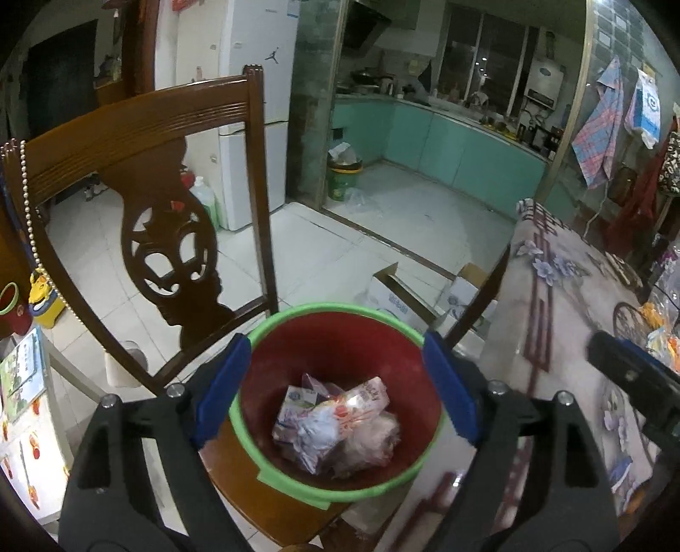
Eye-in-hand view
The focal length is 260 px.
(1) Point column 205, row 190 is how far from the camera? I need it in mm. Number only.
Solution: 1319
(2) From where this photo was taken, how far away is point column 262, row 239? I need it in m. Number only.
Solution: 0.470
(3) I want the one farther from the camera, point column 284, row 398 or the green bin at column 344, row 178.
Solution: green bin at column 344, row 178
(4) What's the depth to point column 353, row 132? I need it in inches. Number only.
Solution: 77.9
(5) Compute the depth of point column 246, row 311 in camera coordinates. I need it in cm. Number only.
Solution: 53.3
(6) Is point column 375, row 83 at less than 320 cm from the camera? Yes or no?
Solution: Yes.
